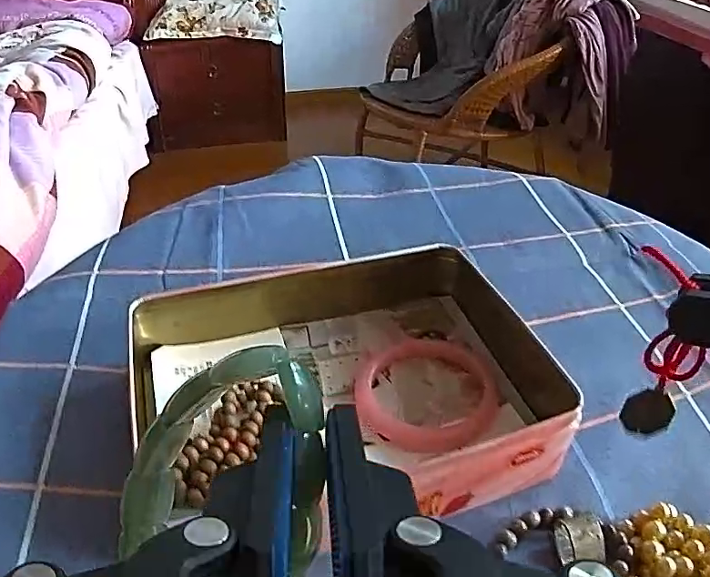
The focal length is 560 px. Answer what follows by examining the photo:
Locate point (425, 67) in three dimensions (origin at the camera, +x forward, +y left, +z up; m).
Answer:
(1.481, -0.206, 0.615)

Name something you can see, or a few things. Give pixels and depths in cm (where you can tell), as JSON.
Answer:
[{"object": "wicker chair", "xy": [471, 95], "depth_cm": 108.3}, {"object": "silver ring", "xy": [580, 538]}, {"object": "open tin box", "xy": [498, 355], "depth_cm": 31.2}, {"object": "dark pendant", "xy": [644, 414]}, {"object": "pink bangle", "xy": [425, 391]}, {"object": "grey bead bracelet", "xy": [530, 529]}]

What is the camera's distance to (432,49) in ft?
4.78

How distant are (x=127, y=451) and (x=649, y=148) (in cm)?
166.9

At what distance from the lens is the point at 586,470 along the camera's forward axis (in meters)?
0.26

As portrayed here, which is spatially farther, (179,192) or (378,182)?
(179,192)

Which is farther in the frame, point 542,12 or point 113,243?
point 542,12

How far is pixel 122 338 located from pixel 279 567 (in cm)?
28.5

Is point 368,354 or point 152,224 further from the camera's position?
point 152,224

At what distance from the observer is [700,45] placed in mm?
1131

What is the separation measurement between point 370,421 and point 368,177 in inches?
10.87

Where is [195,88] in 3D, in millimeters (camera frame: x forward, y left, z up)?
(1936, 586, 746)

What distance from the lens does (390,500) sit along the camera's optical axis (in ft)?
0.28

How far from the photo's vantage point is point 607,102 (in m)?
1.09

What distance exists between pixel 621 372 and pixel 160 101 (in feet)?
6.54

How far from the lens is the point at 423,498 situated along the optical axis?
22.1cm

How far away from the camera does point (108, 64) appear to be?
147.9 cm

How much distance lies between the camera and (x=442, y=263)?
34.4 cm
